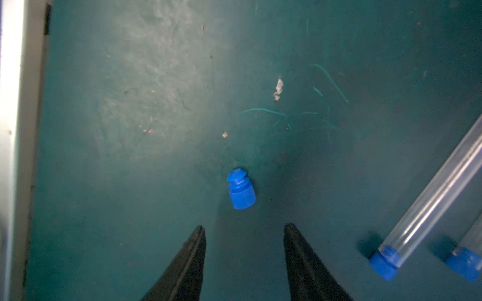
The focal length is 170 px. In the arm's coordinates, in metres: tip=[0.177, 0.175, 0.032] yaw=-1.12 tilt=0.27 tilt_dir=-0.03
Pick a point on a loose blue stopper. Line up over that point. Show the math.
Loose blue stopper: pixel (241, 190)
Where the gripper would land: (237, 209)
Error right in the picture ≈ 0.002 m
Error up in the picture ≈ 0.017 m
Picture right, in the arm's axes = (cos(yaw), sin(yaw)) = (cos(-1.12), sin(-1.12)) = (0.436, -0.900)
Picture up, in the arm's axes = (-sin(yaw), cos(yaw)) = (0.900, 0.436)
Move = error right · picture right + error up · picture up = 0.002 · (0.436, -0.900) + 0.017 · (0.900, 0.436) = (0.016, 0.006) m
Goal = tip + move = (0.177, 0.175) + (0.016, 0.006) = (0.193, 0.181) m
Distance to move = √(0.016² + 0.006²) = 0.017 m
Already lined up (within 0.02 m)? 0.017 < 0.02, so yes
